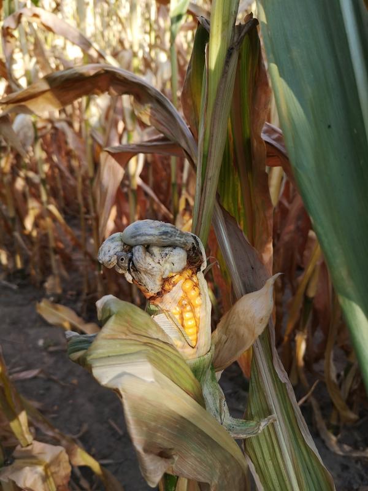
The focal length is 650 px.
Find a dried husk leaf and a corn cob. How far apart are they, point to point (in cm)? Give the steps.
Dried husk leaf: pixel (243, 325), depth ≈ 58.8 cm
Corn cob: pixel (184, 302), depth ≈ 56.4 cm
Difference in the image plane ≈ 5.8 cm
Depth difference = 58.8 - 56.4 = 2.4 cm
Total distance = √(difference in the image plane² + depth difference²) = √(5.8² + 2.4²) = 6.3 cm
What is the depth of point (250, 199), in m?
0.729
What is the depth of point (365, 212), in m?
0.473
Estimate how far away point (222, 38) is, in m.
0.575
